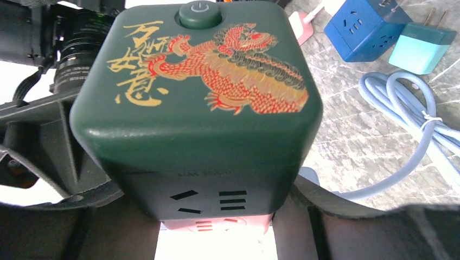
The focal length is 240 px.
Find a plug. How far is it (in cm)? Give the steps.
Position in the image: (425, 40)
Edge pixels: (404, 28), (443, 54)
Size in the image = sqrt((443 - 404)^2 + (54 - 28)^2) = 47 px
Physical size ≈ 4.7 cm
Distance from the camera = focal length * physical size / size in the image = 240 * 4.7 / 47 = 24.0 cm
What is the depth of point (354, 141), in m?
0.355
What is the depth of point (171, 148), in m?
0.052
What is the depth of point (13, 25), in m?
0.180
